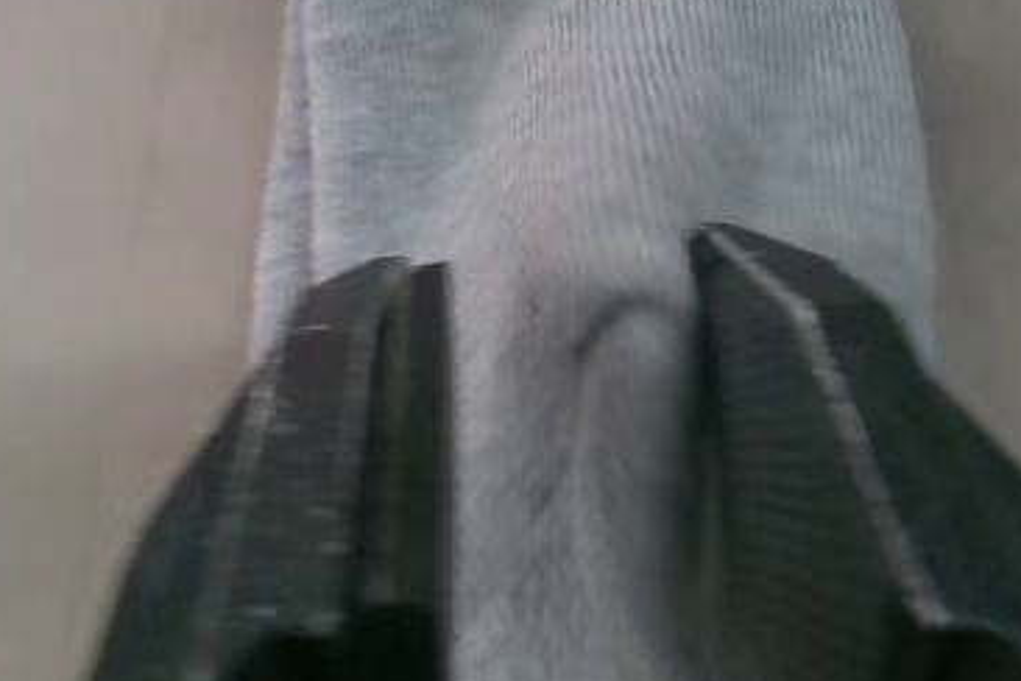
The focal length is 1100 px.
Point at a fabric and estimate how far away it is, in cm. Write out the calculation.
Pixel: (595, 26)
Edges: (271, 177), (924, 177)
Size in pixels = 924 - 271 = 653 px
Real size ≈ 7.7 cm
Depth = focal length × real size / size in pixels = 1100 × 7.7 / 653 = 13.0 cm
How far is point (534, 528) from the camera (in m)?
0.09
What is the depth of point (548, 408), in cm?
9.2
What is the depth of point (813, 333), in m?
0.07
